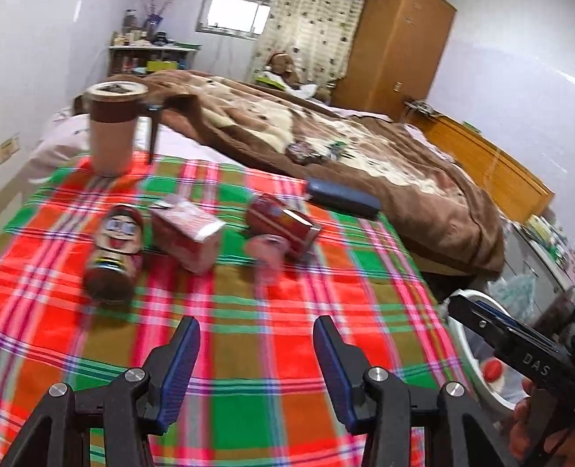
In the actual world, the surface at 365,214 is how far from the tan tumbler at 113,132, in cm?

42.4cm

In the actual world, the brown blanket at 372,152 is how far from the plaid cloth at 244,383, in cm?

123.9cm

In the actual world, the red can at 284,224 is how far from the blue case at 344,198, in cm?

19.2cm

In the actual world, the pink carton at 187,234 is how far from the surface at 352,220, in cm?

29.6cm

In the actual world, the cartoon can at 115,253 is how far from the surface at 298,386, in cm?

18.3cm

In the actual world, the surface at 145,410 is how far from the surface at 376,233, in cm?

42.8cm

